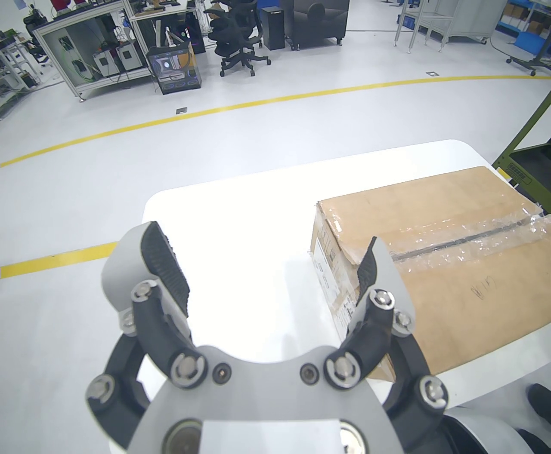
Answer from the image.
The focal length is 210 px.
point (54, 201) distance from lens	1.51 m
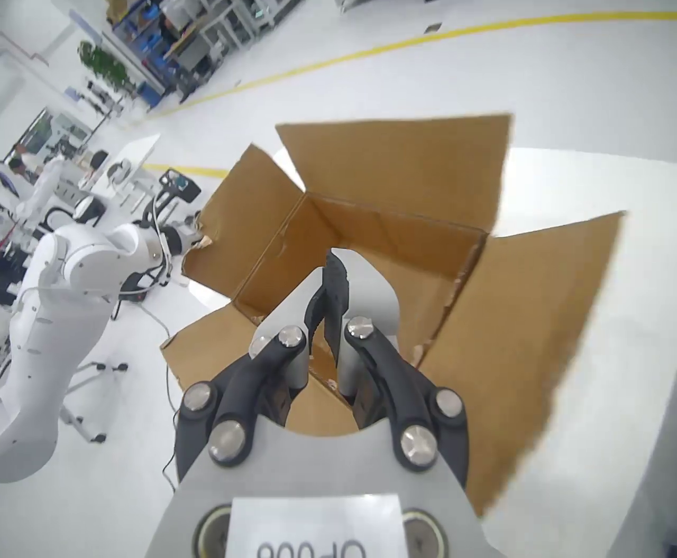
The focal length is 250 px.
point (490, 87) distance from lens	1.33 m
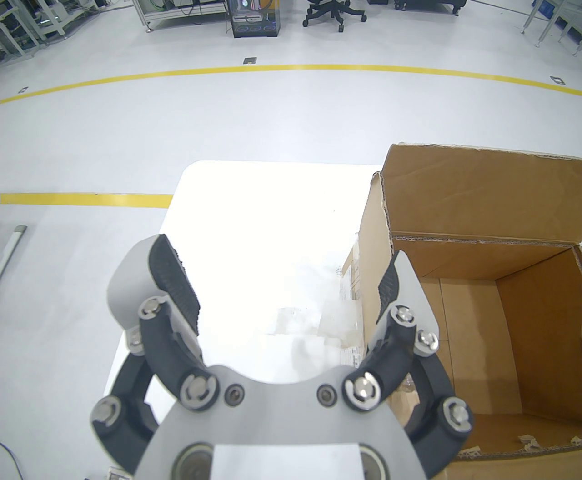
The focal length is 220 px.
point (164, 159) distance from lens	1.47 m
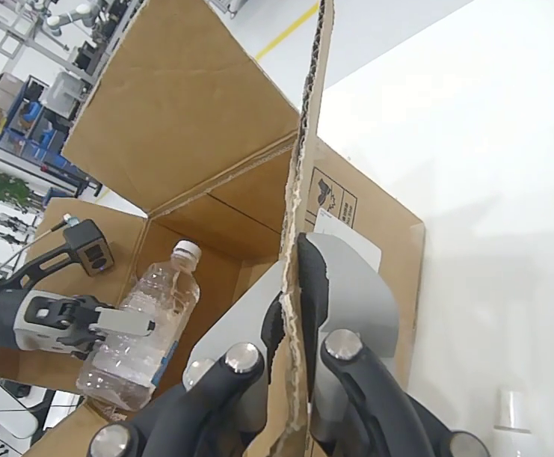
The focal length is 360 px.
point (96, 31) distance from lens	4.79 m
